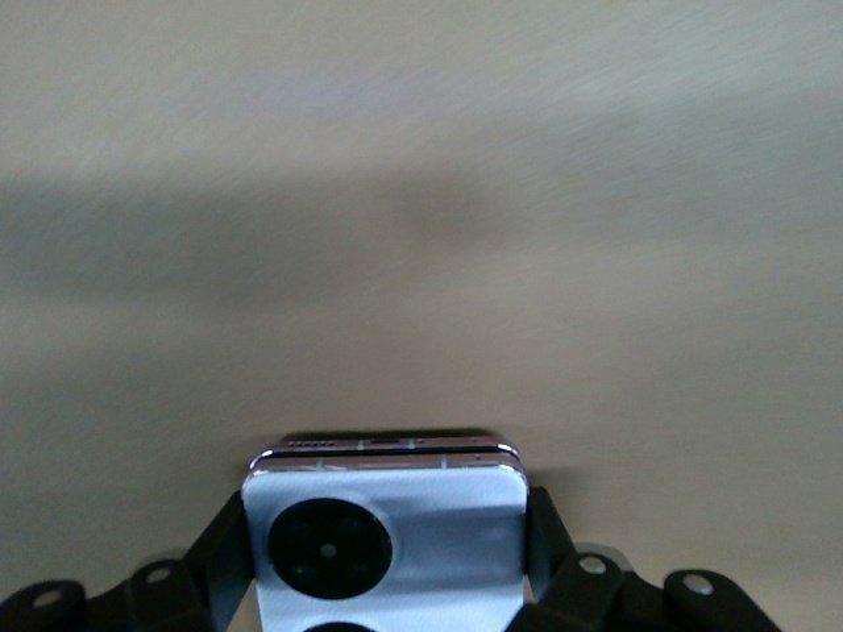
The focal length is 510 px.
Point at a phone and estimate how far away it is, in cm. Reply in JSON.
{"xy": [385, 532], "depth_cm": 12.9}
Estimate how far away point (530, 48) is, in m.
0.12
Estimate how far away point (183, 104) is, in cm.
12.0
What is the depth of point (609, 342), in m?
0.14
